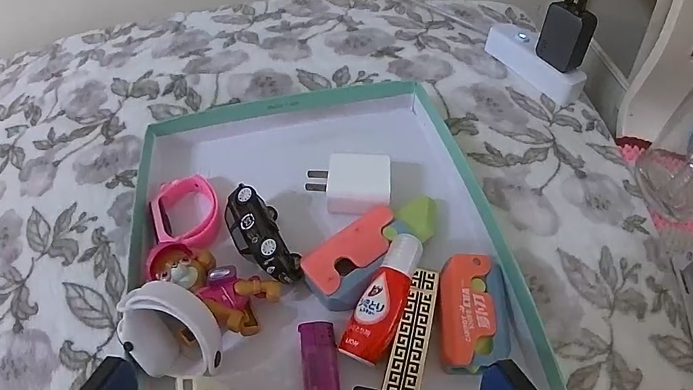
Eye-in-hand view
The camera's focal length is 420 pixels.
Operator: After a quarter turn clockwise of the image, which of the white charger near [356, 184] or the black plug adapter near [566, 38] lies closer to the right edge? Answer in JSON.
Robot: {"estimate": "the black plug adapter"}
Operator: Would the black plug adapter get closer to the centre if the camera's view shifted right? Answer in JSON.
Robot: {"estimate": "yes"}
Operator: If you stood in front of the camera facing into its lens, which hand would be on the side of the black plug adapter: right or left? Answer in JSON.
Robot: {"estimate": "left"}
Operator: If I poke the left side of the white charger, as seen in the image, does it move closer to the black toy car? Answer in JSON.
Robot: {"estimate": "no"}
Operator: Going straight to the white charger from the black toy car, does the wrist move toward the image's right or left side? Answer in JSON.
Robot: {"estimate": "right"}
Operator: If a printer prints this photo starting from its top edge, which of the black toy car or the black plug adapter gets printed first? Answer in JSON.
Robot: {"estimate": "the black plug adapter"}
